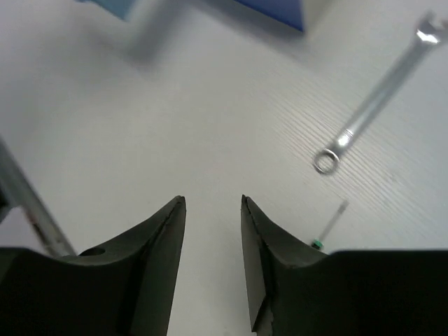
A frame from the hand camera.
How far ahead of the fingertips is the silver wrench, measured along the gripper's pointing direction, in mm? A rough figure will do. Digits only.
186
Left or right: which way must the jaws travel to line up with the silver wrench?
right
